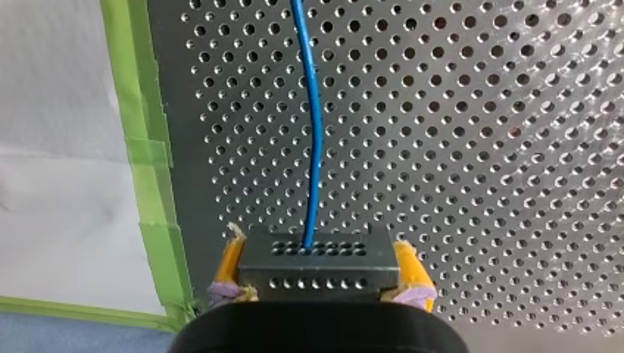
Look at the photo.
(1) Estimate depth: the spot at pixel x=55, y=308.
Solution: 0.552 m
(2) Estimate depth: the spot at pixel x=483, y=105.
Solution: 0.333 m
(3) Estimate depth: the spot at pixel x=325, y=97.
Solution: 0.353 m
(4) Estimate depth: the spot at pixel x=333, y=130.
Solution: 0.369 m
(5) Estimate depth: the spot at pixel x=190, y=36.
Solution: 0.350 m
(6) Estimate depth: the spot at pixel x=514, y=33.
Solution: 0.309 m
